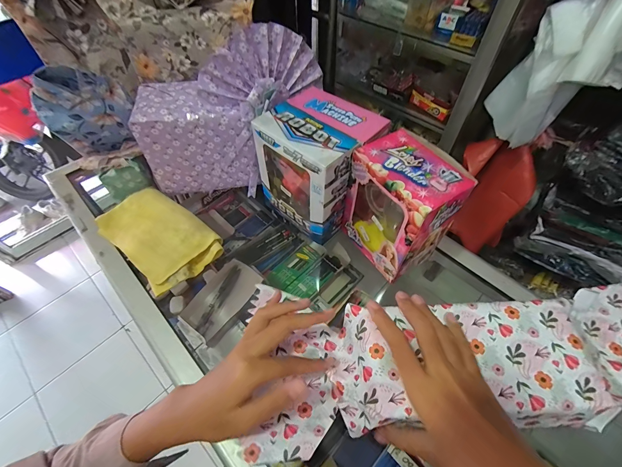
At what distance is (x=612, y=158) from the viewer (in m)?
0.708

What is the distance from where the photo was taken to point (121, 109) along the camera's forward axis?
1.271ft

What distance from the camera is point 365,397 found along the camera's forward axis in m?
0.246

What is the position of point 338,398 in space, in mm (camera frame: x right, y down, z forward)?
(26, 153, 271)

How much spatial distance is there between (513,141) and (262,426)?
0.869m

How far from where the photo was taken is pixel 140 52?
40.0cm

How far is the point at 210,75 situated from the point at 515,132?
0.768 meters

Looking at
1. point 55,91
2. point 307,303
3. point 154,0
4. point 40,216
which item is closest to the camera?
point 307,303

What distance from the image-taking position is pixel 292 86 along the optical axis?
0.404m

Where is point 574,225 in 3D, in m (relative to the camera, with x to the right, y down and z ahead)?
(0.803, -0.023, 0.888)

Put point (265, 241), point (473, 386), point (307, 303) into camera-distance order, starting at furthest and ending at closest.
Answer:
point (265, 241) > point (307, 303) > point (473, 386)

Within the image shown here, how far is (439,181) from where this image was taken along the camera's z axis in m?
0.290

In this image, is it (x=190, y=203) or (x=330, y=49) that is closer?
(x=190, y=203)

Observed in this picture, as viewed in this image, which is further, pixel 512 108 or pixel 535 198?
pixel 535 198

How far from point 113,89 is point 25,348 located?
1.554 meters

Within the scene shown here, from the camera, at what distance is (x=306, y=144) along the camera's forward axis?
32.3 centimetres

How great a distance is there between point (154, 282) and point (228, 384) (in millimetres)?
195

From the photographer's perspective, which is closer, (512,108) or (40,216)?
(512,108)

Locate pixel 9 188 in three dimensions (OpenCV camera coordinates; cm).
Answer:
(-168.5, -25.4, 162.5)

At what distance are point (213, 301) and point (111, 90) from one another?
0.367 meters

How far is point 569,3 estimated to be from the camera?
0.588 metres

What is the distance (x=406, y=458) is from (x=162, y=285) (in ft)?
1.387

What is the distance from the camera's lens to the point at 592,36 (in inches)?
23.23
